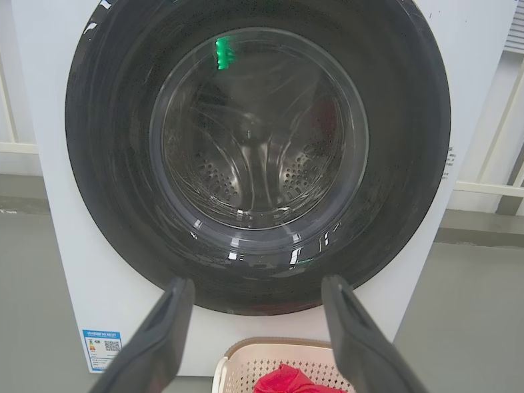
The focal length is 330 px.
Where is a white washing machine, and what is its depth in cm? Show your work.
Position in the image: (255, 124)
Edges: (47, 187), (451, 187)
Apparent size = 451 - 47 = 404 px
Physical size ≈ 58.0 cm
Depth = focal length × physical size / apparent size = 330 × 58.0 / 404 = 47.4 cm
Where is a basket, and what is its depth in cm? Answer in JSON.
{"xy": [255, 357], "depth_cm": 58.6}
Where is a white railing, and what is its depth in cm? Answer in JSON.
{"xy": [24, 147], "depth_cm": 120.3}
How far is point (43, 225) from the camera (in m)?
1.15
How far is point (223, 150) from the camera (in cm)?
47.6
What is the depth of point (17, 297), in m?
0.81
